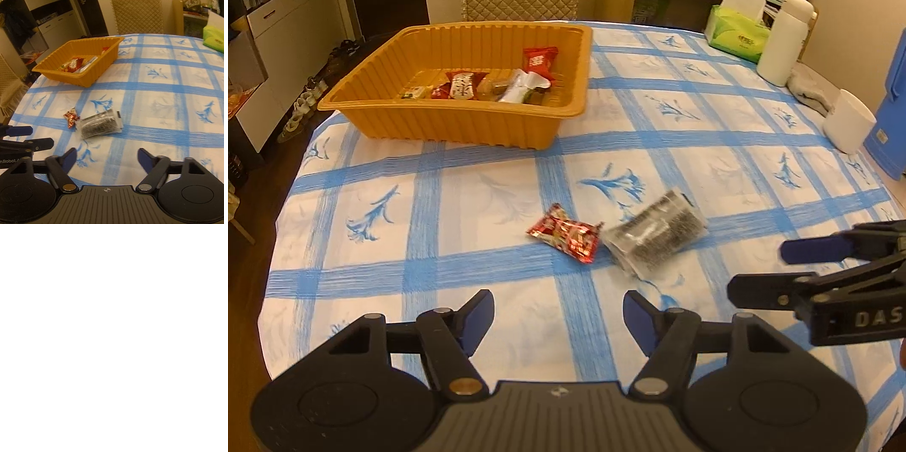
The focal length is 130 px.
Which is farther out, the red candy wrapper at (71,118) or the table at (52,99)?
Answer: the table
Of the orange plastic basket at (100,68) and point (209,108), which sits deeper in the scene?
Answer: the orange plastic basket at (100,68)
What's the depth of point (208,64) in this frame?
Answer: 11.7 inches
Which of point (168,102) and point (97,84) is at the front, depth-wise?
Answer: point (168,102)
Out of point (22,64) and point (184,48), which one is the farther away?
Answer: point (22,64)
